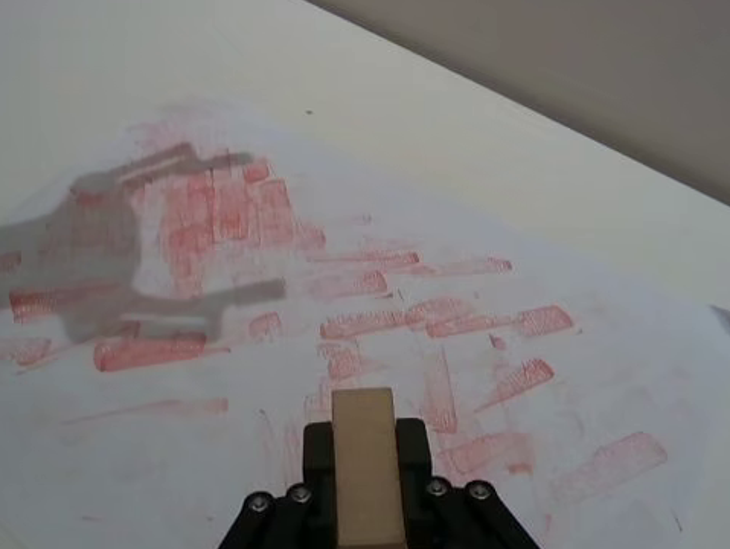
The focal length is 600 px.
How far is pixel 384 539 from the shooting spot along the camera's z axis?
14.0 cm

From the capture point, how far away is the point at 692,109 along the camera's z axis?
0.270 metres

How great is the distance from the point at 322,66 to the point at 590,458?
23.3cm

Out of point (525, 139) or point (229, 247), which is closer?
point (229, 247)

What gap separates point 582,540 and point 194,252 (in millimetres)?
176

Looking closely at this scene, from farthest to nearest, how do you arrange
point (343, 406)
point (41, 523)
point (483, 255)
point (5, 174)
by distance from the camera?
point (5, 174)
point (483, 255)
point (41, 523)
point (343, 406)

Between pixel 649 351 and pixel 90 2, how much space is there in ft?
1.174

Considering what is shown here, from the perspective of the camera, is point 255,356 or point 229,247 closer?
point 255,356

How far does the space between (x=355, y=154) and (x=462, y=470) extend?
0.151 metres

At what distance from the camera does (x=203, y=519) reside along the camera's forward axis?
7.23 inches

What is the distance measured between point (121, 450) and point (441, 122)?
20.3 cm

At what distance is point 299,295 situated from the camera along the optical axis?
23.2cm

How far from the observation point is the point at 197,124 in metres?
0.292

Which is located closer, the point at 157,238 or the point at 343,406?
the point at 343,406

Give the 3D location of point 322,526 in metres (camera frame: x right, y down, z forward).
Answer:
(-0.010, 0.059, 0.139)

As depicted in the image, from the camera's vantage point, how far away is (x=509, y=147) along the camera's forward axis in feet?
0.933

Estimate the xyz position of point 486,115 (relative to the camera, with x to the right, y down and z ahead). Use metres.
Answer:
(0.060, -0.079, 0.299)

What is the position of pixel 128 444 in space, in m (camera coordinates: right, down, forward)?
(-0.079, 0.057, 0.198)

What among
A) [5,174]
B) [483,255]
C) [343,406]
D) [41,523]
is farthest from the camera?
[5,174]

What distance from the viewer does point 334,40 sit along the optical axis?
13.24 inches

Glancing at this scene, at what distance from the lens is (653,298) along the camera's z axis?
9.13 inches

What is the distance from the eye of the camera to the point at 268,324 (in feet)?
0.736

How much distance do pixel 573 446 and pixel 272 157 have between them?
0.177m
